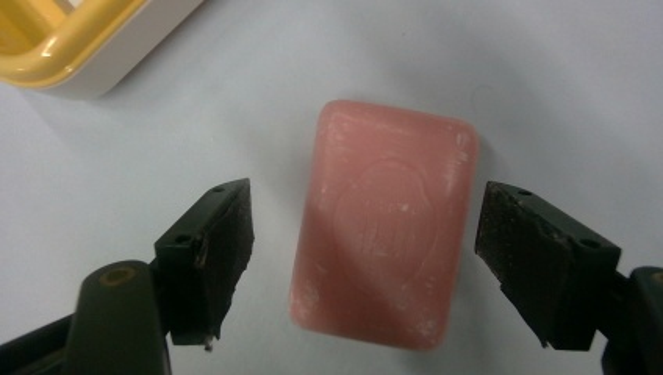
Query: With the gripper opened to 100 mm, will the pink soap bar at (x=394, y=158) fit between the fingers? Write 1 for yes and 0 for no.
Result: 1
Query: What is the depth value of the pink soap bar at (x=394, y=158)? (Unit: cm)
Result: Approx. 10.6 cm.
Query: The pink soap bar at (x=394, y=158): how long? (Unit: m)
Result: Approx. 0.075 m.
